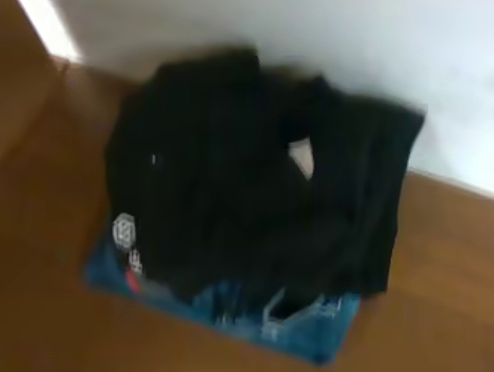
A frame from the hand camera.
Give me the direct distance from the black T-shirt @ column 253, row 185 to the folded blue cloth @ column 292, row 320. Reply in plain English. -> The Euclidean distance from the black T-shirt to the folded blue cloth measures 138 mm.
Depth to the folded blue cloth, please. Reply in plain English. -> The photo places the folded blue cloth at a depth of 461 mm.
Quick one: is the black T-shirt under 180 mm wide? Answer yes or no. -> no
